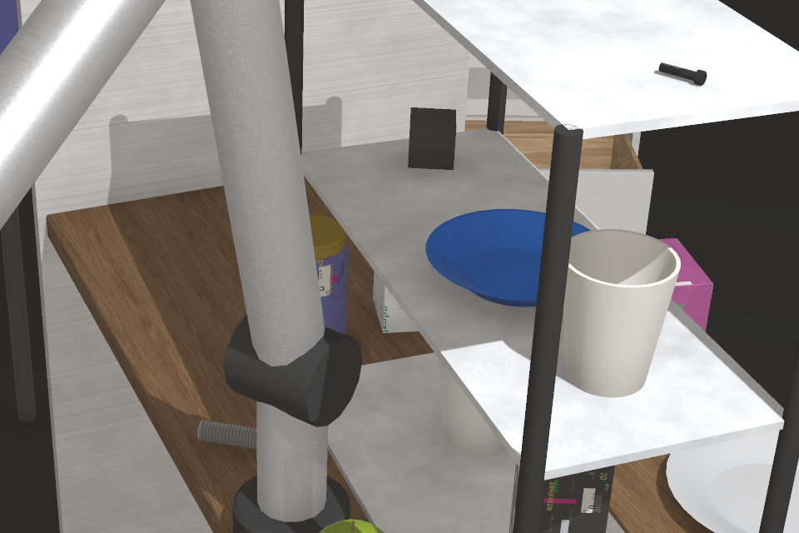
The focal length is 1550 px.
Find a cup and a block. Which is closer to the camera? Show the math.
Cup: pixel (615, 313), depth ≈ 105.0 cm
Block: pixel (432, 138), depth ≈ 138.5 cm
Comparison: 105.0 < 138.5
Closer: cup
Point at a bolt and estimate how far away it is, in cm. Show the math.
Location: (684, 73)
Opposite edges: (659, 67), (705, 78)
Span in the image = √((705 - 659)² + (78 - 67)²) = 47 px
Physical span ≈ 3.1 cm
Depth = focal length × physical span / span in the image = 1550 × 3.1 / 47 = 102.2 cm
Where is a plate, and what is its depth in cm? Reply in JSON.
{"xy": [493, 253], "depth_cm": 126.1}
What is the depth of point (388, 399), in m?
1.514
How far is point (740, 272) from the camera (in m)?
3.061
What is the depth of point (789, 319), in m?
2.914
